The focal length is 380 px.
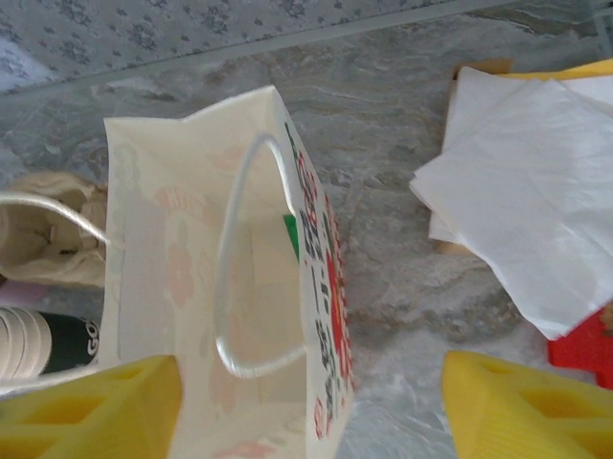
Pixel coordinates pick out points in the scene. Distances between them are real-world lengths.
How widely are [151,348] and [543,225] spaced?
1.190ft

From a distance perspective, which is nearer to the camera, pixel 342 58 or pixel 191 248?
pixel 191 248

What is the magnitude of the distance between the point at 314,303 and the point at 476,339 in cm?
26.9

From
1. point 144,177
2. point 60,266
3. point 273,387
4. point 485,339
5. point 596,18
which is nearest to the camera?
point 144,177

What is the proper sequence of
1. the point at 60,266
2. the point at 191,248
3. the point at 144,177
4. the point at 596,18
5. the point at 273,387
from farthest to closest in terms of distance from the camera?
1. the point at 596,18
2. the point at 273,387
3. the point at 60,266
4. the point at 191,248
5. the point at 144,177

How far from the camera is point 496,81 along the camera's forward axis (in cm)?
41.5

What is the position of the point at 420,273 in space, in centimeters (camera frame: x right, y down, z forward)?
(12.7, 4.9, 42.4)

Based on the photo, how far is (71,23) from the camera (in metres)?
0.518

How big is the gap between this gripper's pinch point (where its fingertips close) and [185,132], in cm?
19.2

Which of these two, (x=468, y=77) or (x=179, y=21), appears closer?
(x=468, y=77)

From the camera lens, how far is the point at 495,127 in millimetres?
399

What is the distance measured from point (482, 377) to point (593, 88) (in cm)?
43.5

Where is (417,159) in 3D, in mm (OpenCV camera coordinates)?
(133, -86, 456)

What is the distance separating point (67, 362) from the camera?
0.423m

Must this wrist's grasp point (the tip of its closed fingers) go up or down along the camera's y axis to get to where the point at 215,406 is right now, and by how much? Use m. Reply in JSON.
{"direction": "down", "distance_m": 0.108}

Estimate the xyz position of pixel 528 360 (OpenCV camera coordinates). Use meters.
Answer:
(0.227, 0.134, 0.381)

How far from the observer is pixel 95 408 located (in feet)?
0.218

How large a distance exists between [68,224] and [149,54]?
324mm

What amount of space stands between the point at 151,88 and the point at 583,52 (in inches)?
22.95

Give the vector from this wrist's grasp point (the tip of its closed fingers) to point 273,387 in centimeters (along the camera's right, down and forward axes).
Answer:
(-4.0, 14.5, 33.2)

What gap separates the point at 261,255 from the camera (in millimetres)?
464

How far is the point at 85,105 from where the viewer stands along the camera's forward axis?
0.587 meters

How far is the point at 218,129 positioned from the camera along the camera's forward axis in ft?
0.781

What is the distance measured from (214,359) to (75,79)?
1.819ft

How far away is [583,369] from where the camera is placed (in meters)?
0.344

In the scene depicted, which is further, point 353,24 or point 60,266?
point 353,24

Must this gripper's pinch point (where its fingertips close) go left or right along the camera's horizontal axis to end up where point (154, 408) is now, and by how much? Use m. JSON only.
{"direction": "left", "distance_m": 0.034}
